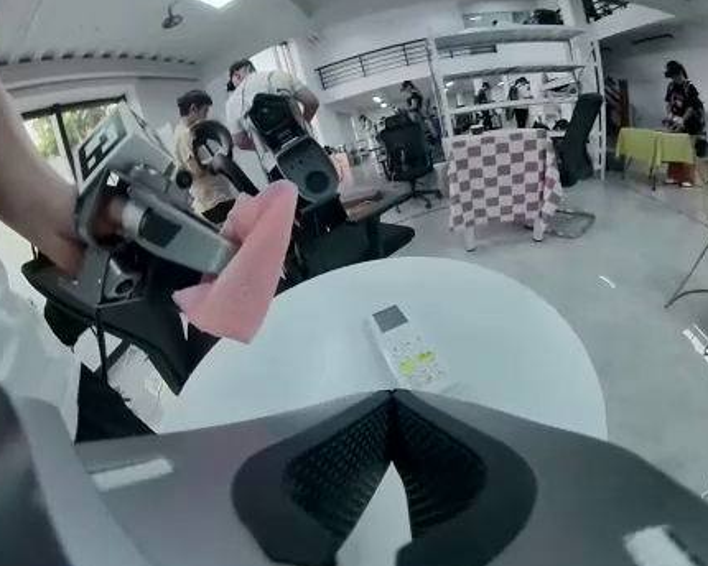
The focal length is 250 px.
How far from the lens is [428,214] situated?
2421 millimetres

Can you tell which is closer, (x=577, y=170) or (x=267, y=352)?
(x=267, y=352)

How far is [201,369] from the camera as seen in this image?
1.150 ft

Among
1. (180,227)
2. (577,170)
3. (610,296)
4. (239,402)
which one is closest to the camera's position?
(180,227)

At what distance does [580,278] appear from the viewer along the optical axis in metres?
0.99

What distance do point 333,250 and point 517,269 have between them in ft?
3.48

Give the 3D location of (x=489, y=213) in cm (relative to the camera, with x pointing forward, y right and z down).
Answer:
(136.7, 84.2, -44.0)

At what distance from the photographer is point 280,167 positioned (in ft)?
4.95

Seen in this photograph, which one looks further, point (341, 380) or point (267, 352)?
point (267, 352)

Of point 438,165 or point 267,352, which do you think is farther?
point 438,165

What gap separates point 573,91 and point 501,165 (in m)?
2.04

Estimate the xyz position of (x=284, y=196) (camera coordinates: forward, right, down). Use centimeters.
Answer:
(16.2, -4.8, -5.8)

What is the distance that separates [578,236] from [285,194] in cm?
192.3

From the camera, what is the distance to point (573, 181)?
110.5 centimetres

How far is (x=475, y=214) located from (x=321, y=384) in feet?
4.83

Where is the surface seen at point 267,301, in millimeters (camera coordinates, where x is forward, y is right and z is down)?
(173, -60, 13)

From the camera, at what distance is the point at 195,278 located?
183 mm

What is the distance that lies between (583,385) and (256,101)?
1773 millimetres

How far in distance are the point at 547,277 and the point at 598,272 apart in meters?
0.31

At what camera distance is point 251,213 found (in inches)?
6.85

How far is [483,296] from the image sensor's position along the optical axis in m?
0.30

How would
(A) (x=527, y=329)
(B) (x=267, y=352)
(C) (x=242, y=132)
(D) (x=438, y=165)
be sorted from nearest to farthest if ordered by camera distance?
(A) (x=527, y=329), (B) (x=267, y=352), (C) (x=242, y=132), (D) (x=438, y=165)

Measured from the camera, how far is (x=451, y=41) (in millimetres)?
1804
